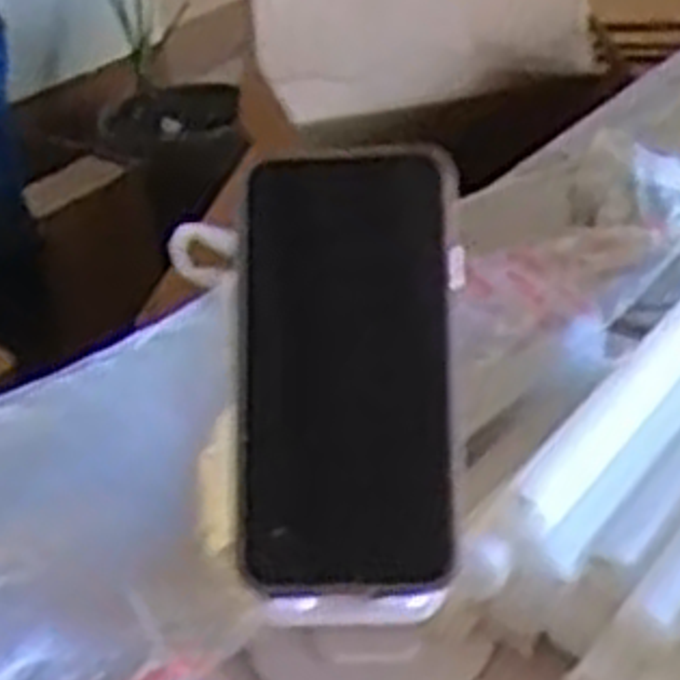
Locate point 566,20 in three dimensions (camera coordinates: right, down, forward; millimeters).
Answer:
(220, -311, 1428)

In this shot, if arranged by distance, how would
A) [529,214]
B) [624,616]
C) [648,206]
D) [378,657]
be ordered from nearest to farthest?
[624,616], [378,657], [648,206], [529,214]

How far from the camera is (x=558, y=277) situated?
0.763 meters

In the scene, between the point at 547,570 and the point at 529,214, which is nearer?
the point at 547,570

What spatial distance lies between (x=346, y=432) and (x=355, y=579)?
2.03 inches

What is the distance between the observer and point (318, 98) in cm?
124.6

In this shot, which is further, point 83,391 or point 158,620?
point 83,391

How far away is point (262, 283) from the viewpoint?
552 mm

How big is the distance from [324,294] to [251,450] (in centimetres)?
6.3

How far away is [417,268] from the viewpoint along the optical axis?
53.7cm

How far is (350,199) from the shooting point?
21.53 inches

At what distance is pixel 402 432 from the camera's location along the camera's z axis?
528 mm

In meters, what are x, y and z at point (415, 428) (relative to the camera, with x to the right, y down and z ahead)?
(0.027, 0.031, 0.527)

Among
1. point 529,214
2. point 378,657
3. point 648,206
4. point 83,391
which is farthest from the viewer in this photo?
point 529,214

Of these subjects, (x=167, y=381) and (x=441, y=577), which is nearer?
(x=441, y=577)

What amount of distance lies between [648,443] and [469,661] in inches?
4.36

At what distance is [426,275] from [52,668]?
188mm

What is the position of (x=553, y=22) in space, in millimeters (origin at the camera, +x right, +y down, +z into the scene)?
(207, -307, 1422)

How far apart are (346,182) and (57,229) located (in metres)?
1.723

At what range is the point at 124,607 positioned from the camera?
0.551m

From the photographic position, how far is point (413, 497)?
52.2 cm

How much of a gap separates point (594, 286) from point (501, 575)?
9.20 inches

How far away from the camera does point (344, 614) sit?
53.1 cm
